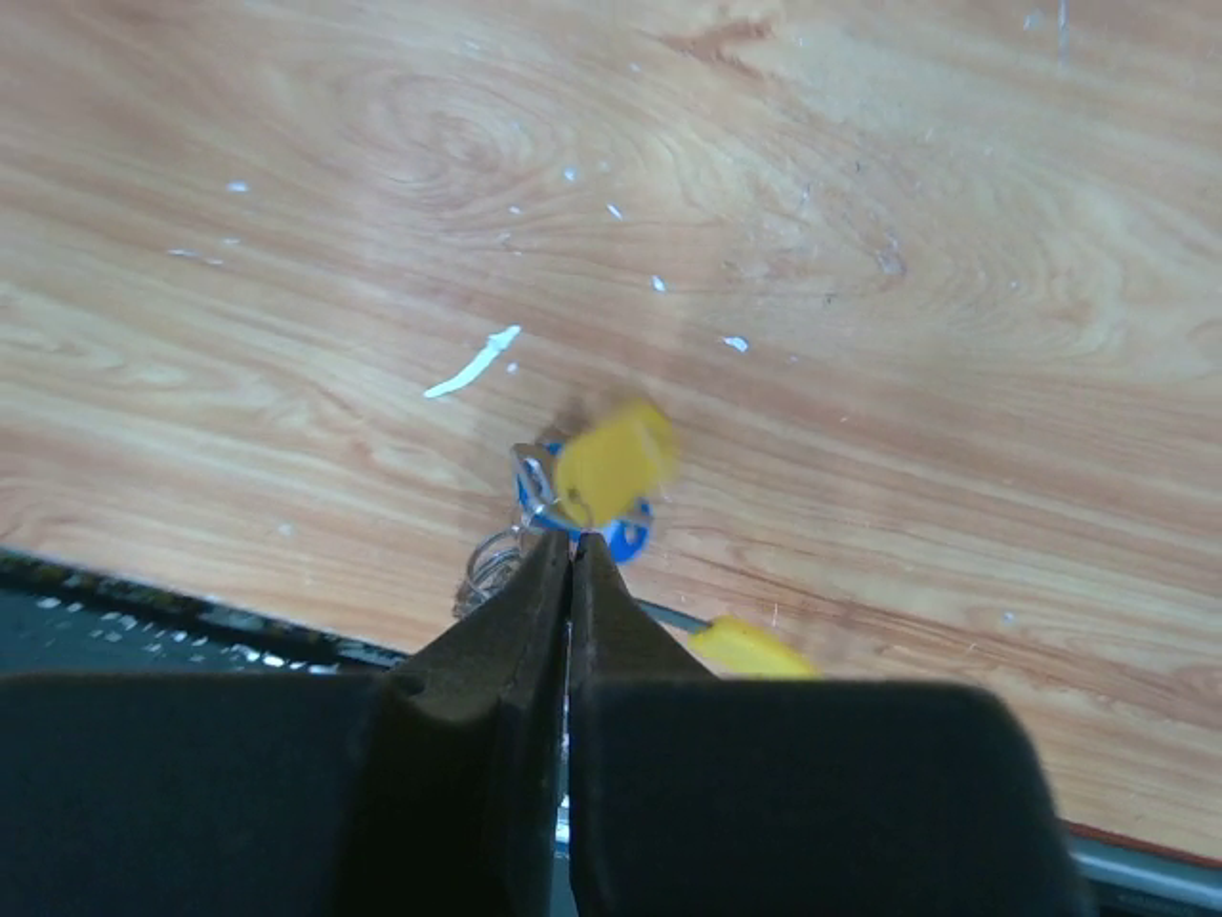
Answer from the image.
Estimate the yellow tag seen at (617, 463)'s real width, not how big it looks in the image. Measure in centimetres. 2.4 centimetres
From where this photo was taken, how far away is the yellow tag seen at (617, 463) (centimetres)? 20.7 centimetres
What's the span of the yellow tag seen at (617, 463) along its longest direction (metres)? 0.037 metres
